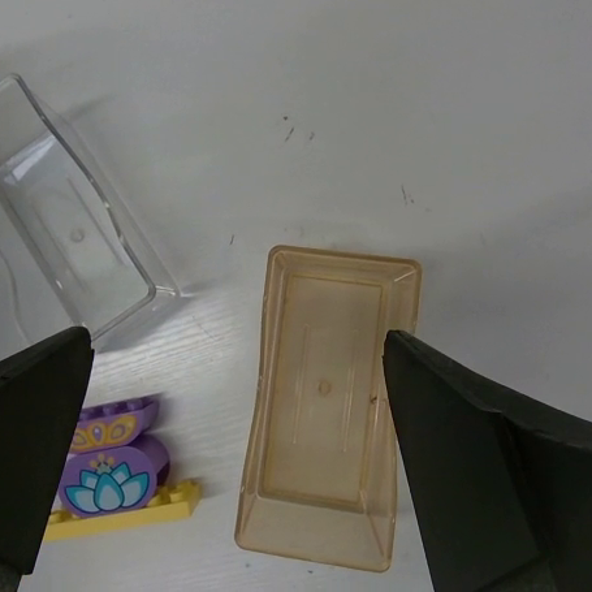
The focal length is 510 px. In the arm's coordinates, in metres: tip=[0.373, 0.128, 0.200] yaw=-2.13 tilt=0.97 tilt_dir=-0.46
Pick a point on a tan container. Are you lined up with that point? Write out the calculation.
Tan container: at (316, 501)
Spot straight below the gripper: (288, 332)
Offset right in the image ≈ 0.018 m
Offset up in the image ≈ -0.107 m
Image right, in the arm's axes = (cos(yaw), sin(yaw)) = (cos(-2.13), sin(-2.13)) = (-0.531, -0.848)
Image up, in the arm's axes = (-sin(yaw), cos(yaw)) = (0.848, -0.531)
Move = offset right * image right + offset up * image up = 0.018 * (-0.531, -0.848) + (-0.107) * (0.848, -0.531) = (-0.100, 0.042) m
New position = tip + move = (0.373, 0.128) + (-0.100, 0.042) = (0.273, 0.170) m
Distance to move = sqrt((-0.100)^2 + 0.042^2) = 0.108 m
Lined up (within 0.02 m)? 0.108 >= 0.02, so no
